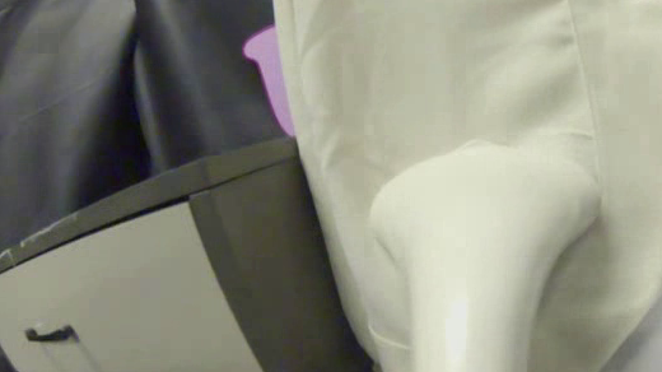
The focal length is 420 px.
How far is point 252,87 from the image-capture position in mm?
785

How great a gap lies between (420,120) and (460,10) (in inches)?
2.94

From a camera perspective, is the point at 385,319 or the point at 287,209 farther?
the point at 287,209

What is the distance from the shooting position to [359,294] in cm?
26.1

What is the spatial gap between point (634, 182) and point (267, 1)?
0.742 metres

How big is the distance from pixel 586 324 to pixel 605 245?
53mm

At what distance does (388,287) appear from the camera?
0.762ft

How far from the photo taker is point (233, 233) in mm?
231

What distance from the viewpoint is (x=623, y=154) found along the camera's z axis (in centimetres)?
17.6

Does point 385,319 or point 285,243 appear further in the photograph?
point 285,243

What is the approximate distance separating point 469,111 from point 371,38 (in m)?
0.073

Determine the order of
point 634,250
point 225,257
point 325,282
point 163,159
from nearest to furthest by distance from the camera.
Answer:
point 634,250 < point 225,257 < point 325,282 < point 163,159

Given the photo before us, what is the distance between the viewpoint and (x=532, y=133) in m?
0.195

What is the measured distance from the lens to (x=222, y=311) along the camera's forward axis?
234 millimetres

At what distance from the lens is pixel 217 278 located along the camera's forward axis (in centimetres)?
22.8

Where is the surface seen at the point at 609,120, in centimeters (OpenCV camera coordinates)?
(13.5, -4.7, 17.8)

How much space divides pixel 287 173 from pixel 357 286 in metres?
0.098

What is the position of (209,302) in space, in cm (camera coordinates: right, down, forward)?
(-7.6, 7.3, 23.5)

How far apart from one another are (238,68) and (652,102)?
74.0 centimetres

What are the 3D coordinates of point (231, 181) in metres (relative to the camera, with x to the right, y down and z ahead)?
(-0.058, -0.005, 0.237)

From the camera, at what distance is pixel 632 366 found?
0.178 metres

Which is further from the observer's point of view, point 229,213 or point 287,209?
point 287,209

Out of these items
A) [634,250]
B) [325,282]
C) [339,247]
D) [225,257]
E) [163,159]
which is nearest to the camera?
[634,250]
